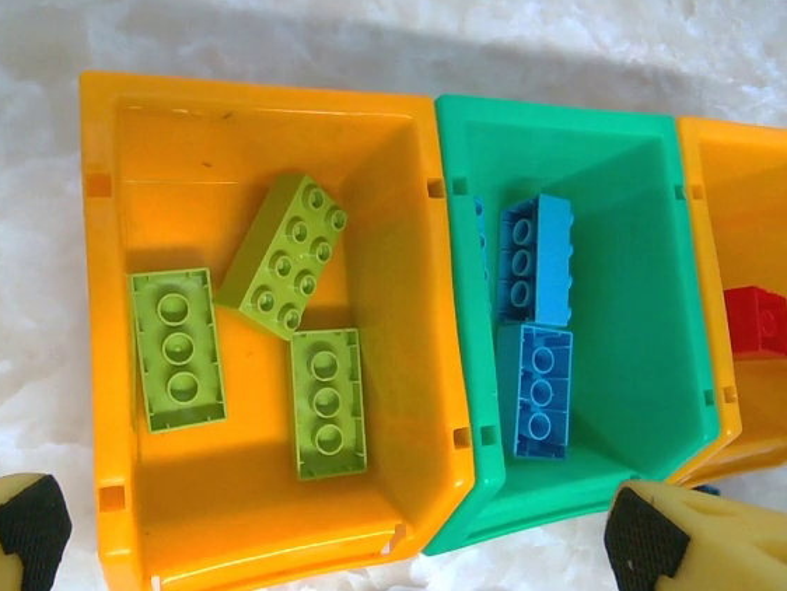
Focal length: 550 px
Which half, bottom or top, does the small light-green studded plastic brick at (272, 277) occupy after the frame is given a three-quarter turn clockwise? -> bottom
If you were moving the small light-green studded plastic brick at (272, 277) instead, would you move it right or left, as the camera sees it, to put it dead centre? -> right
